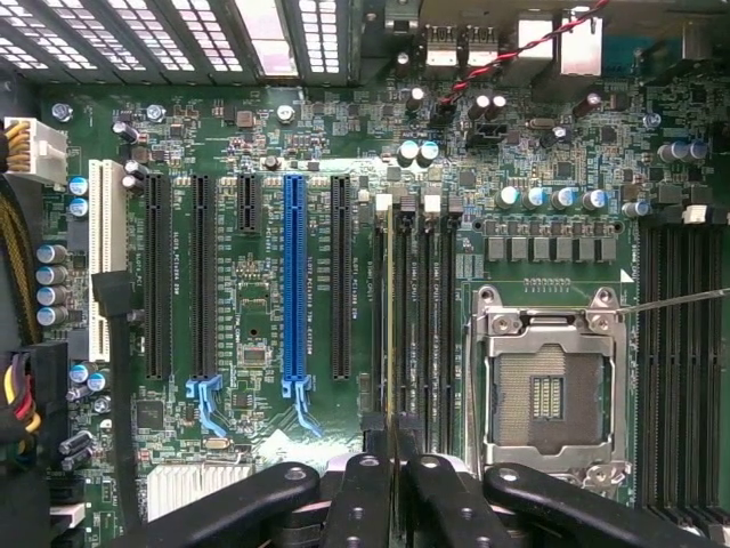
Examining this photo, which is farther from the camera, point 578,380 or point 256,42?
point 578,380

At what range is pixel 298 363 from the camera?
19.7 cm

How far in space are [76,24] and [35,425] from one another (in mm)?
142

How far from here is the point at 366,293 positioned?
206 millimetres

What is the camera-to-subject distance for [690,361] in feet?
0.67

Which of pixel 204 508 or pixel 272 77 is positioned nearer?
pixel 204 508

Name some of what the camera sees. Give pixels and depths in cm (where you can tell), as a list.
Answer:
- socket (548,394): 20.7 cm
- ram (390,320)
- board (262,148): 20.4 cm

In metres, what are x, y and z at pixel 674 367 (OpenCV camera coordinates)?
(0.145, 0.041, 0.207)

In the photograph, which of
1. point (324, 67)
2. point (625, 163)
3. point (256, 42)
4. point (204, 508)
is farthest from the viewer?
point (625, 163)

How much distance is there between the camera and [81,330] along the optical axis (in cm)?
20.0

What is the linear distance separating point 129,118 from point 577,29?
0.20 m

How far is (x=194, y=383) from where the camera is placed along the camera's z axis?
190mm

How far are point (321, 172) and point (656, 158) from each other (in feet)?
0.52

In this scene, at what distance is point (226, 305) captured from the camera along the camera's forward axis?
0.669 feet

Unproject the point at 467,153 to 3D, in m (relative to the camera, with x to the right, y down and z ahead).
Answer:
(0.048, -0.058, 0.207)

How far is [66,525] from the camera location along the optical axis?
193 millimetres

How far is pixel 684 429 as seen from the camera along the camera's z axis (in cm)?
20.8

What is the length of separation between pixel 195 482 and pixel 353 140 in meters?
0.17
